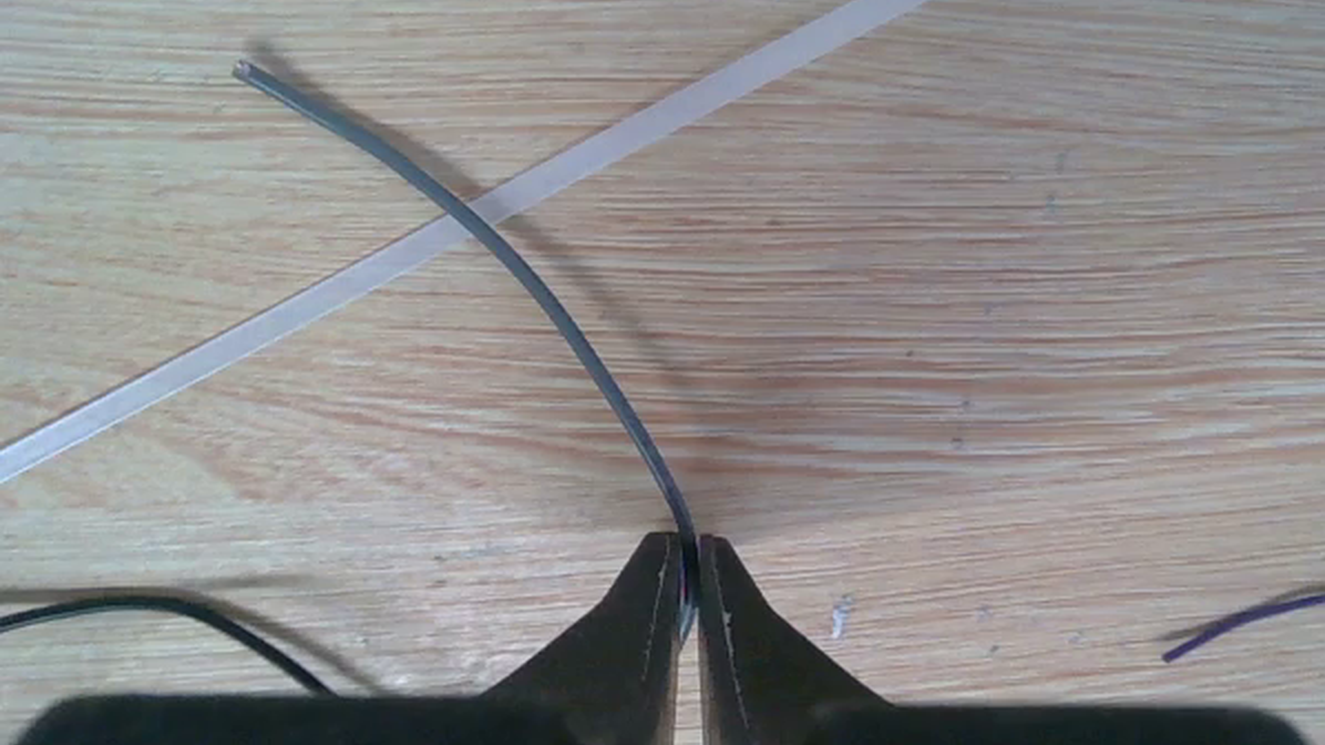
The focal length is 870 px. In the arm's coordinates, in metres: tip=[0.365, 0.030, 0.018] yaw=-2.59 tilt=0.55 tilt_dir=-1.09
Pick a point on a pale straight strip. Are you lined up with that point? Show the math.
Pale straight strip: at (426, 240)
Where the gripper would land: (681, 546)
Offset right in the image ≈ -0.039 m
Offset up in the image ≈ 0.053 m
Image right, in the arm's axes = (cos(yaw), sin(yaw)) = (cos(-2.59), sin(-2.59)) = (-0.852, -0.524)
Image up, in the arm's axes = (-sin(yaw), cos(yaw)) = (0.524, -0.852)
Move = offset right × image right + offset up × image up = -0.039 × (-0.852, -0.524) + 0.053 × (0.524, -0.852) = (0.061, -0.025) m
Target = tip + move = (0.365, 0.030) + (0.061, -0.025) = (0.426, 0.005) m
Length of the move = √(0.061² + (-0.025)²) = 0.066 m
Lined up (within 0.02 m)? 0.066 ≥ 0.02, so no
